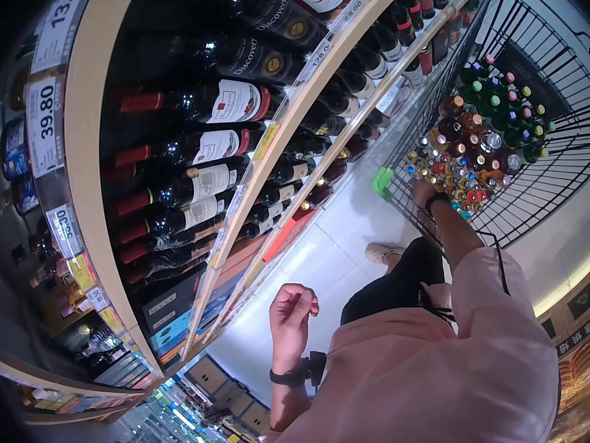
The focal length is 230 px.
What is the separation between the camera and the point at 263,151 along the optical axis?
1.515 feet

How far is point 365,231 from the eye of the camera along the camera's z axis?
1.445 m

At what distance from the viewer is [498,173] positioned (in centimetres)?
49.4

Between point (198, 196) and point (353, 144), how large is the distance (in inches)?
31.40

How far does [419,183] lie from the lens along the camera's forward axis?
57.5cm

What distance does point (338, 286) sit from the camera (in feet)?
5.600

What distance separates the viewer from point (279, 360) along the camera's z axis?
327mm

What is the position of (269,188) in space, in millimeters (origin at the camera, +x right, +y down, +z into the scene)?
(-86, -112, 766)

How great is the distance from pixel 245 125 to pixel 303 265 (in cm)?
153.3

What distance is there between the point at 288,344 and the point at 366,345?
0.121 m

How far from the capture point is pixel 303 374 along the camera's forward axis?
344mm

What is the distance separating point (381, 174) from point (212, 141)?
38.8 centimetres

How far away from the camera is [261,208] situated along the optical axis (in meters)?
0.823

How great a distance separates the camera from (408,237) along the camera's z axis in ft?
4.356

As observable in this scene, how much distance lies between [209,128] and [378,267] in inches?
51.64

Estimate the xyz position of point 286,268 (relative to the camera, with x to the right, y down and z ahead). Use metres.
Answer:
(-0.081, 0.414, 1.976)

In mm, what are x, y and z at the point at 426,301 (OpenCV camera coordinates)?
(273, 166, 398)
